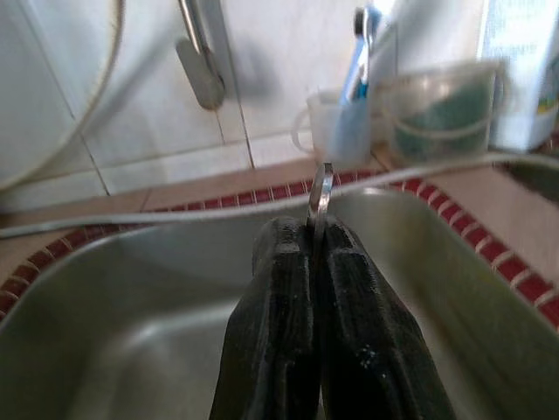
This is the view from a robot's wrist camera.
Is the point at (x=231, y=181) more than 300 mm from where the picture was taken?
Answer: Yes
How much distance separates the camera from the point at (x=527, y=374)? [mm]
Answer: 234 mm
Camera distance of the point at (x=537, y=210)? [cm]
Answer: 28.9 cm
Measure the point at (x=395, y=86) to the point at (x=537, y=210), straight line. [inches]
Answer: 6.5 in
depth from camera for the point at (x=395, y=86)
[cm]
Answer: 34.0 cm
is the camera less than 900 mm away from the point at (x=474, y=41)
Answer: Yes
